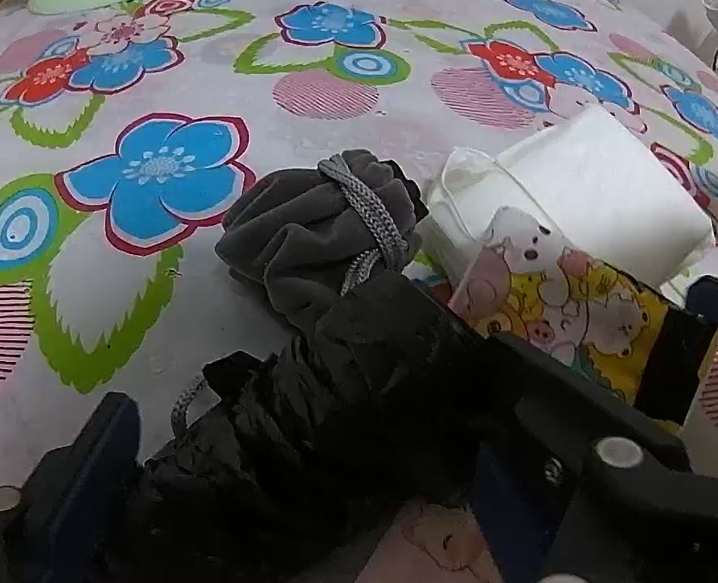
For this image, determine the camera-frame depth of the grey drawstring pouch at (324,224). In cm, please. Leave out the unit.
13.9
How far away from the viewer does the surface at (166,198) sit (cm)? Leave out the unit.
18.2
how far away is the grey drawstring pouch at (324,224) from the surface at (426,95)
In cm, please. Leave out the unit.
14.3
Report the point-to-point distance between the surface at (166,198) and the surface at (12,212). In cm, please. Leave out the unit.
7.1
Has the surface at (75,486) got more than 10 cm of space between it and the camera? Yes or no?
No
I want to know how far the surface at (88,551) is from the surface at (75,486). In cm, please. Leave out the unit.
1.4
